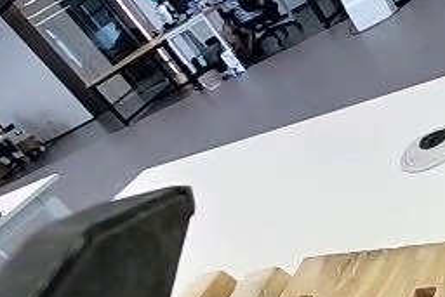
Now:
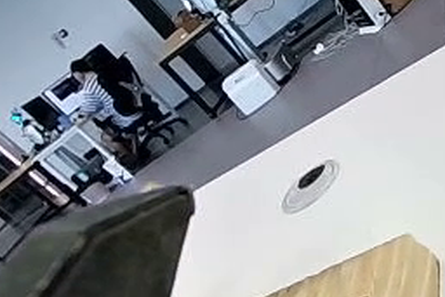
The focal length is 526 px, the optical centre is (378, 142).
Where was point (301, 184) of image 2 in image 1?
[423, 144]
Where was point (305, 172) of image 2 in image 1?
[427, 132]
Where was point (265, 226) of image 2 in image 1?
[379, 177]
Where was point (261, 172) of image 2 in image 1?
[381, 117]
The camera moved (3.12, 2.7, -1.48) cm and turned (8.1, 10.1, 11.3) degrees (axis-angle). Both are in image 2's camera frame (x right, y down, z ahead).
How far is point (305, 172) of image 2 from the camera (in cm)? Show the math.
Same point in image 1: (427, 132)
Lens distortion: small
With the camera's turn undone = (427, 132) rotated by (-8.1, -10.1, -11.3) degrees = (339, 206)
Parallax in x = 339 - 305 = 34 px
Pixels from centre = 339 - 378 = -39 px
Depth = (focal length * move right - pixels from centre * move ahead) / parallax = (526 * 3.12 - (-39) * (-1.48)) / 34 = (1641.12 - 57.72) / 34 = 1583.4 / 34 = 46.6 cm
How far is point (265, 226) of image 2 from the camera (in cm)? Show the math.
Same point in image 1: (379, 177)
Lens distortion: small
With the camera's turn undone = (379, 177) rotated by (-8.1, -10.1, -11.3) degrees = (300, 262)
Parallax in y = 262 - 226 = 36 px
Pixels from centre = 262 - 142 = 120 px
Depth = (focal length * move down - pixels from centre * move ahead) / parallax = (526 * 2.7 - 120 * (-1.48)) / 36 = (1420.2 - (-177.6)) / 36 = 1597.8 / 36 = 44.4 cm
